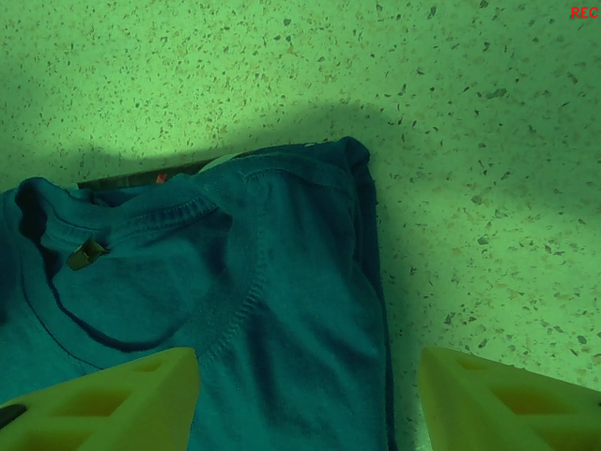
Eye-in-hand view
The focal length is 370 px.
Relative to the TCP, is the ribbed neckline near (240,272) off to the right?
No.
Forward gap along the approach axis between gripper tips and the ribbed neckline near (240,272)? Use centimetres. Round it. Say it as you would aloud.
Seven centimetres.
